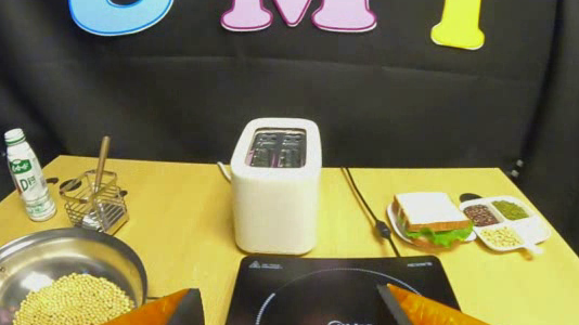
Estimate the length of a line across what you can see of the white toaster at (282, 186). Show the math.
Real size ≈ 11.8 cm
Edges: (231, 186), (319, 186)
Size in the image = 319 - 231 = 88 px
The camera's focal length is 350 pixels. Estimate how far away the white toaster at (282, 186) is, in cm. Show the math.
Depth = focal length * real size / size in the image = 350 * 11.8 / 88 = 46.9 cm
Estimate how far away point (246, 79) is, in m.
0.840
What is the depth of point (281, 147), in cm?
54.0
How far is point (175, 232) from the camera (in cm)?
55.9
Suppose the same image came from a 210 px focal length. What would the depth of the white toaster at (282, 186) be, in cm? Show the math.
Depth = focal length * real size / size in the image = 210 * 11.8 / 88 = 28.2 cm
